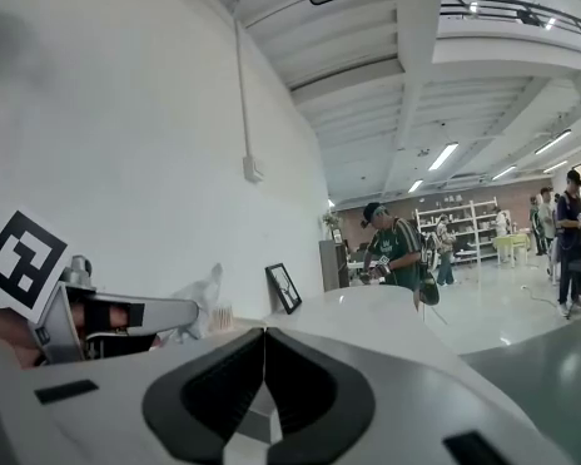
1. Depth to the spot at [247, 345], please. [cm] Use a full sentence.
The z-distance from the camera to the spot at [247, 345] is 8.8 centimeters.
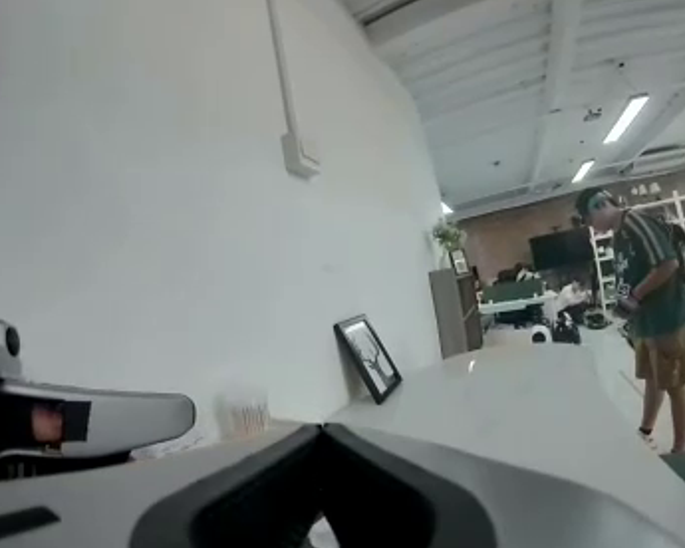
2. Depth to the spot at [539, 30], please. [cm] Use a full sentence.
The z-distance from the camera to the spot at [539, 30] is 161.6 centimeters.
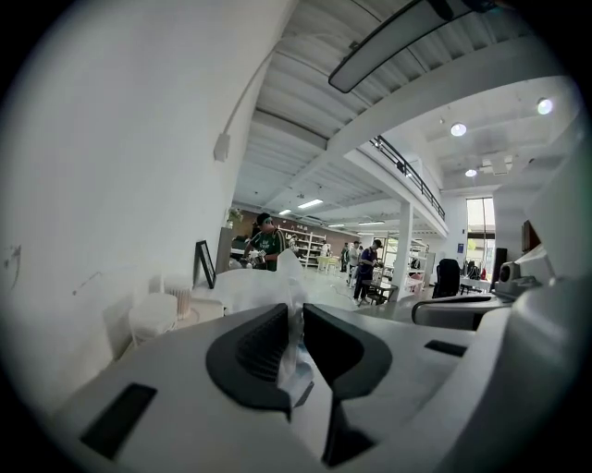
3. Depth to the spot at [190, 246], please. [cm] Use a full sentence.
The z-distance from the camera to the spot at [190, 246] is 41.7 centimeters.
